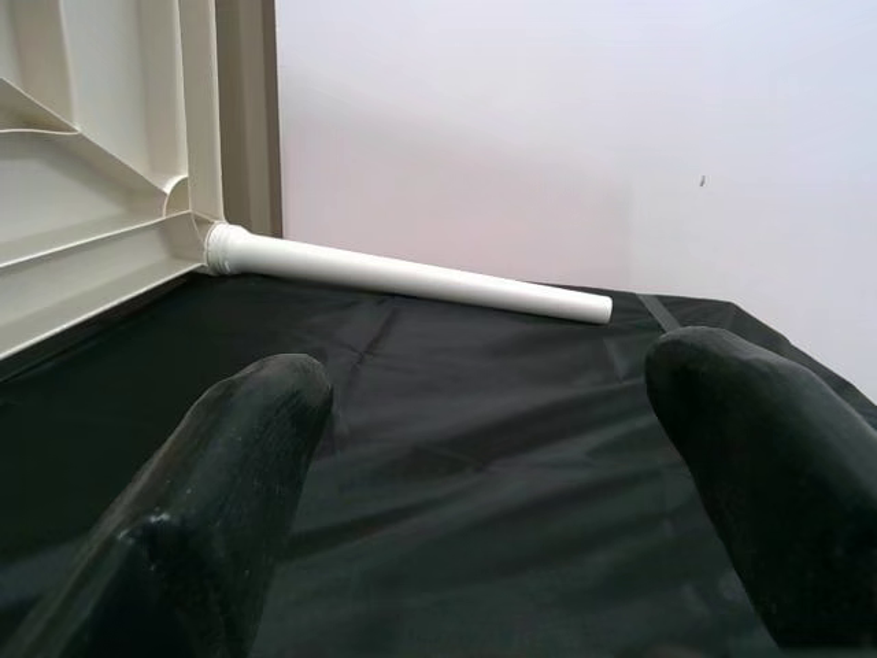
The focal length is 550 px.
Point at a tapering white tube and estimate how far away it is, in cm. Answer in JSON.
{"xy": [236, 252], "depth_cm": 53.5}
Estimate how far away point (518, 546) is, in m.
0.24
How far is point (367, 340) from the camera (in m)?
0.44
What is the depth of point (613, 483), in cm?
28.9
